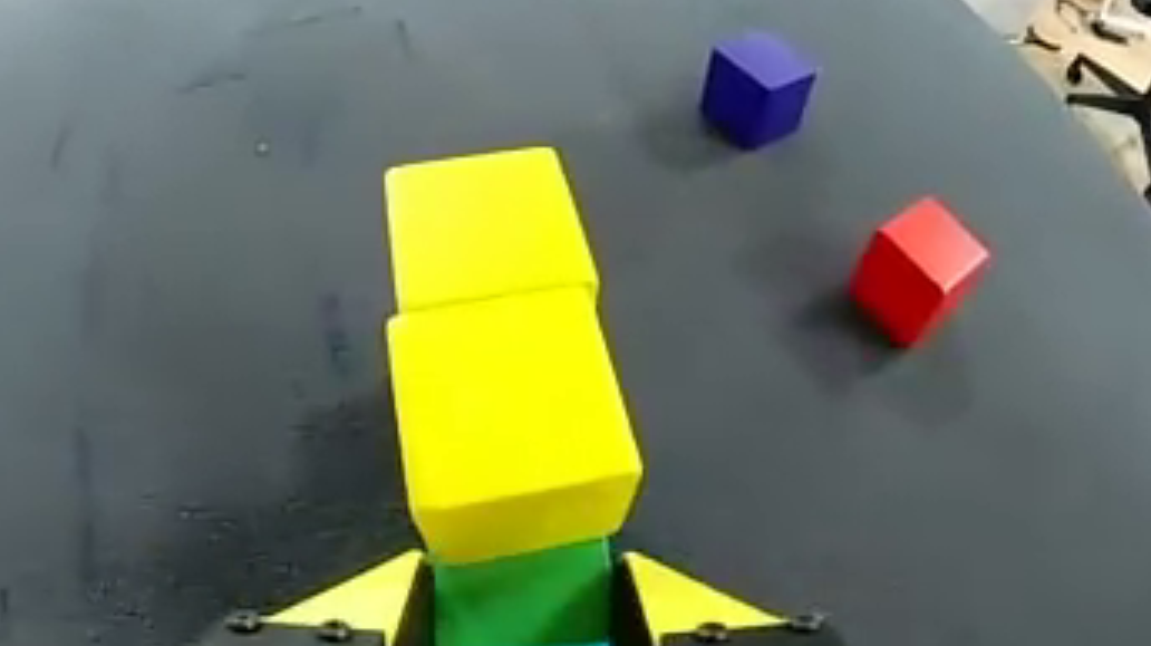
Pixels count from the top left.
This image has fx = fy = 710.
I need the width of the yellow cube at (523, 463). Around 1.2 inches
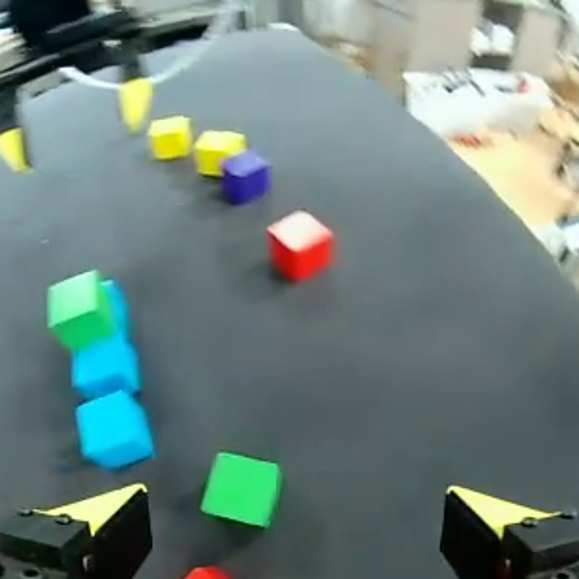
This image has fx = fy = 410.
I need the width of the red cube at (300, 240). Around 1.7 inches
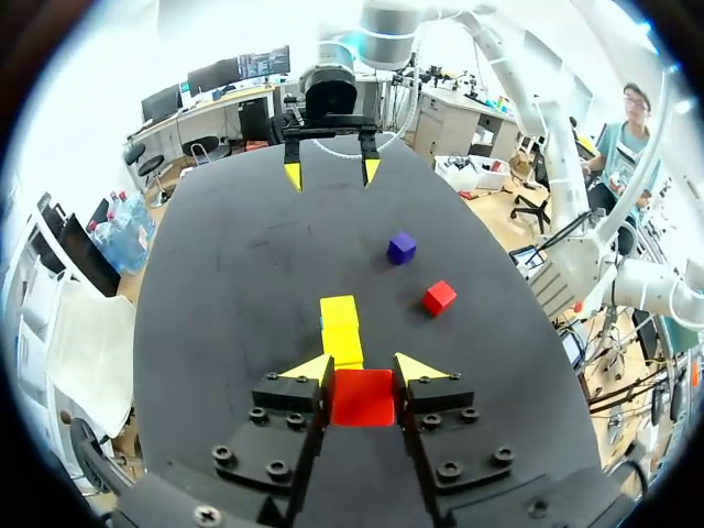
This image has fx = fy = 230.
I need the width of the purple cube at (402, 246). Around 1.6 inches
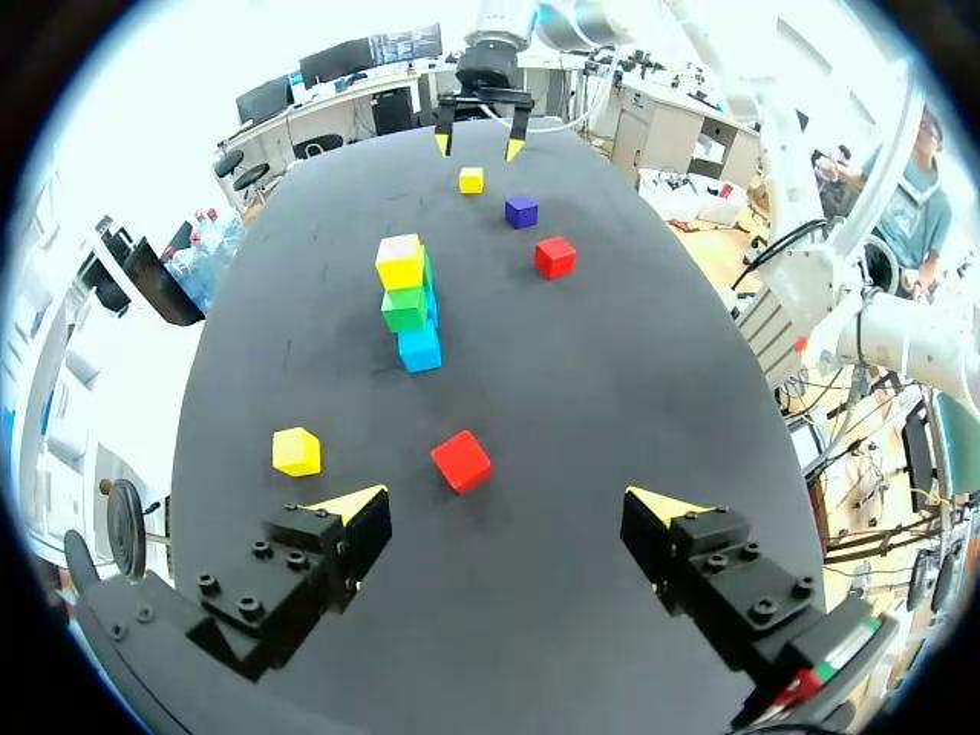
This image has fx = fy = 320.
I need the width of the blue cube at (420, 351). Around 1.3 inches
